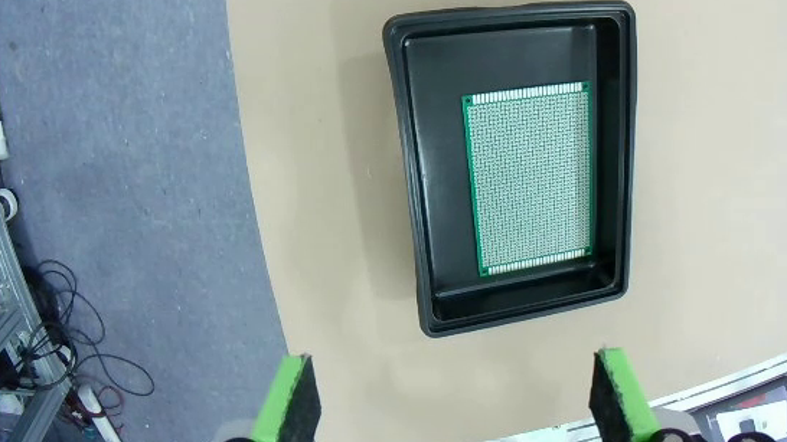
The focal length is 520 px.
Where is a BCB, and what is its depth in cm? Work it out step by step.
Pixel: (531, 180)
Edge pixels: (471, 185), (592, 172)
Apparent size = √((592 - 471)² + (185 - 172)²) = 122 px
Physical size ≈ 8.0 cm
Depth = focal length × physical size / apparent size = 520 × 8.0 / 122 = 34.1 cm
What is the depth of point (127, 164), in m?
1.079
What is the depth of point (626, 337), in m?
0.391
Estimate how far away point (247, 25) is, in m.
0.258
